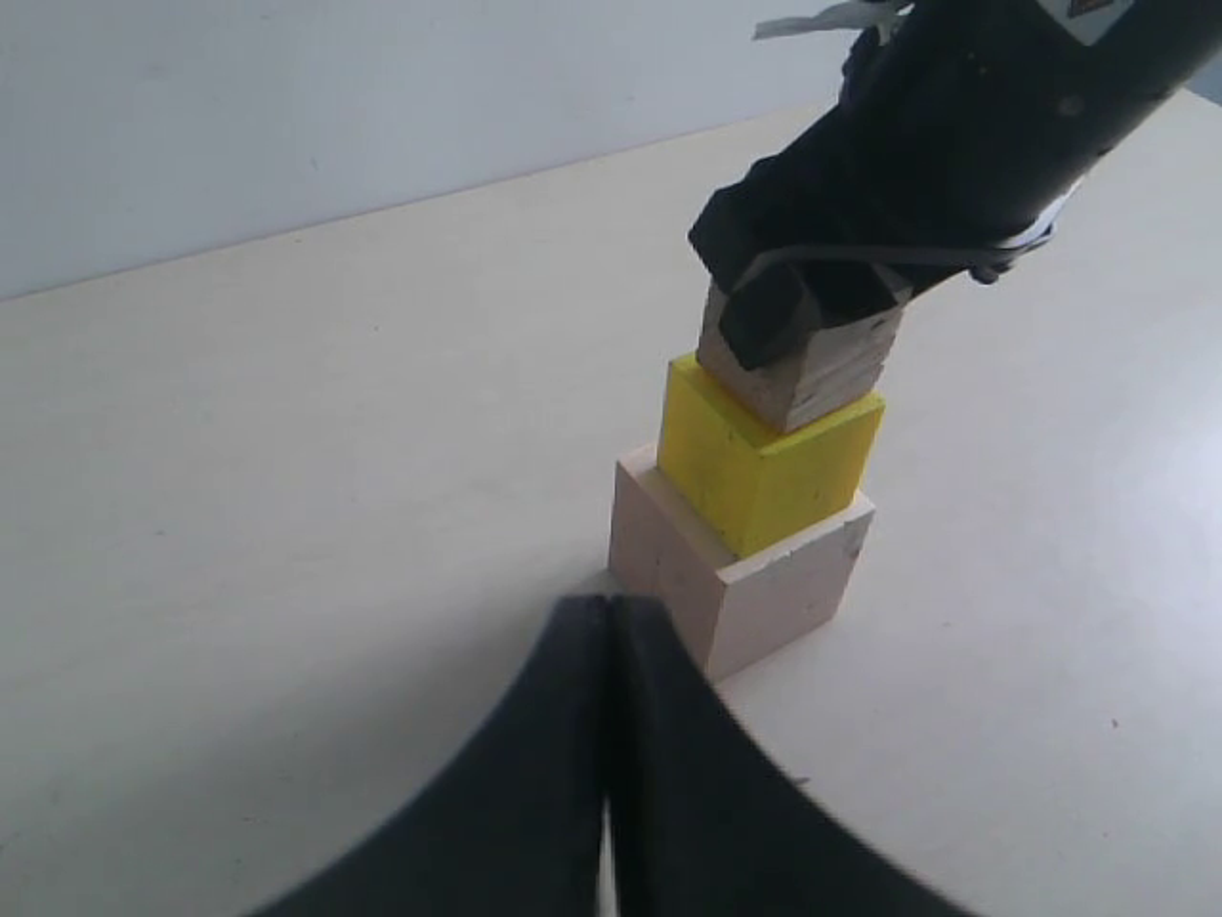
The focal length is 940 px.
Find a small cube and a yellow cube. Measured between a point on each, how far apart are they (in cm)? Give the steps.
Small cube: pixel (736, 610), depth: about 38.2 cm
Yellow cube: pixel (757, 482), depth: about 33.7 cm
Difference across the image: about 5.5 cm
Depth difference = 38.2 - 33.7 = 4.5 cm
Total distance = sqrt(difference across the image^2 + depth difference^2) = sqrt(5.5^2 + 4.5^2) = 7.1 cm
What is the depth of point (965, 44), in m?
0.235
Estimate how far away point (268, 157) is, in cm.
61.3
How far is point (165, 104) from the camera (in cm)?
56.0
